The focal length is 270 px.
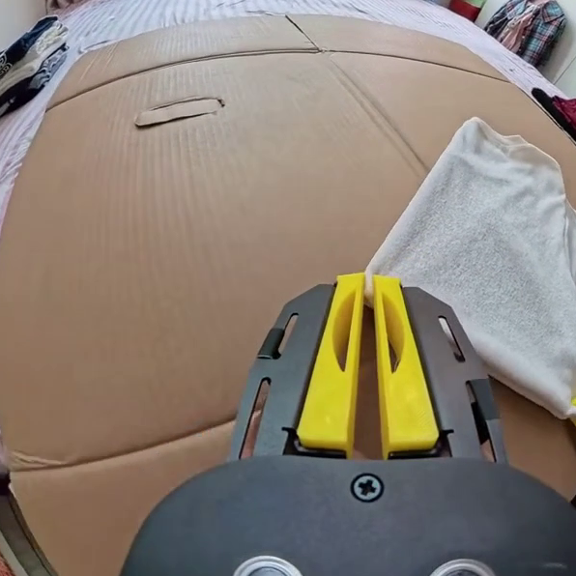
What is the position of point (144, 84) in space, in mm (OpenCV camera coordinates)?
(-259, -320, 353)

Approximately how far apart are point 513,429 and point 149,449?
0.317m

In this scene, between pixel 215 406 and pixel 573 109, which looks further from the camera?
pixel 573 109

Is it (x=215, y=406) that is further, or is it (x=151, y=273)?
(x=151, y=273)

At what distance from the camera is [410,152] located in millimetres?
309

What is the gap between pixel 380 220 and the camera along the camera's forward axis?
261 millimetres

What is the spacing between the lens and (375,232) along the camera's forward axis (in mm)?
255

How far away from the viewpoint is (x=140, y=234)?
245 mm

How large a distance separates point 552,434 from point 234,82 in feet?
2.057

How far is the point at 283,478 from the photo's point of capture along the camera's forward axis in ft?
0.169

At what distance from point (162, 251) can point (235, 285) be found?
0.076m

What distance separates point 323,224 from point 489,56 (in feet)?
4.318

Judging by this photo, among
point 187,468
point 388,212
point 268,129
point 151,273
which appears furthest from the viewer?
point 268,129

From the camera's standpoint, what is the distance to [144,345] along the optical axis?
8.18 inches

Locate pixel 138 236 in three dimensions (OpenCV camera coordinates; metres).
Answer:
(-0.144, -0.046, 0.244)

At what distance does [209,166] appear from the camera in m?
0.279

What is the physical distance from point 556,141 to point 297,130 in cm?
73.0

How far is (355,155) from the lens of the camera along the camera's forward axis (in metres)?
0.298

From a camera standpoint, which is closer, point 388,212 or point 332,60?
point 388,212

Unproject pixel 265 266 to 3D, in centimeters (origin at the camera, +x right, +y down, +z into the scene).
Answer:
(-2.0, -1.9, 23.7)

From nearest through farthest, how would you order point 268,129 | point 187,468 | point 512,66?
1. point 187,468
2. point 268,129
3. point 512,66

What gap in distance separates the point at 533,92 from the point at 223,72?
1.077 m

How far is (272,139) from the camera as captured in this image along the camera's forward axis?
30.0 cm
